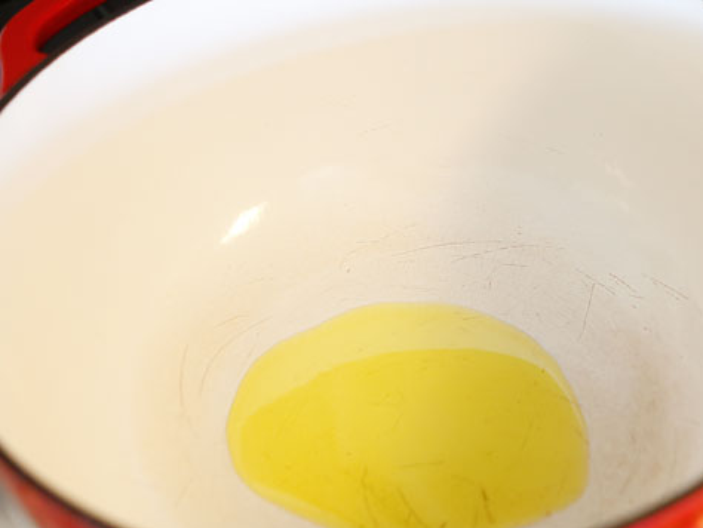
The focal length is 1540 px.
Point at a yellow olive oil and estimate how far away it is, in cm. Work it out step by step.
Location: (411, 427)
Edge pixels: (230, 416), (586, 439)
Span in pixels = √((586 - 230)² + (439 - 416)²) = 357 px
True span ≈ 13.8 cm
Distance from the camera = focal length · true span / span in pixels = 1540 · 13.8 / 357 = 59.5 cm
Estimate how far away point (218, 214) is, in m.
0.653
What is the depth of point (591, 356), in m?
0.619
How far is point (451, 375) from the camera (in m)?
0.615
